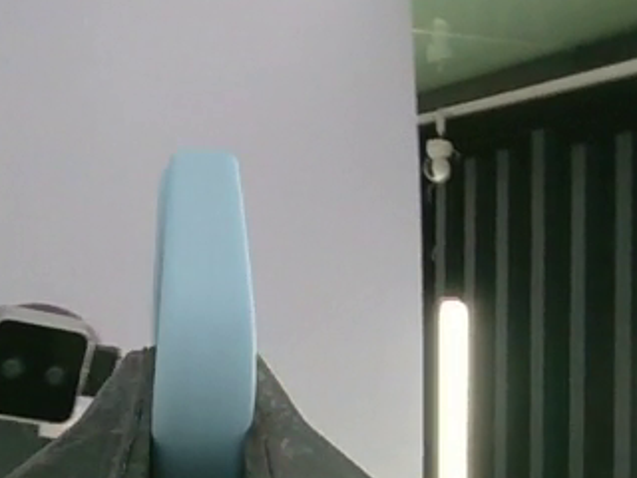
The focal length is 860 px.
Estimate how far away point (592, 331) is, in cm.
229.4
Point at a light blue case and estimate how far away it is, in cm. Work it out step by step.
Position in the image: (206, 307)
Edges: (151, 438), (243, 440)
Size in the image = √((243 - 151)² + (440 - 438)²) = 92 px
Actual size ≈ 1.1 cm
Depth = focal length × actual size / size in the image = 860 × 1.1 / 92 = 10.3 cm
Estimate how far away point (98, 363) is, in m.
0.365
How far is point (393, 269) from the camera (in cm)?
101.3
